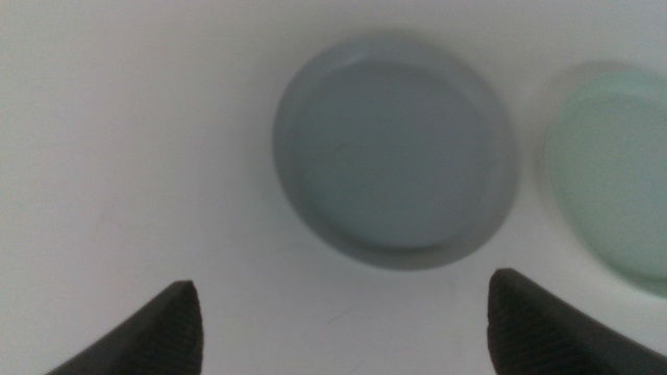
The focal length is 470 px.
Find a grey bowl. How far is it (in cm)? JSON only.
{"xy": [396, 151], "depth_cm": 35.0}
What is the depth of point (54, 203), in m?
0.31
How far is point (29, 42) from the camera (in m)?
0.34
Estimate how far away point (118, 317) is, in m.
0.30
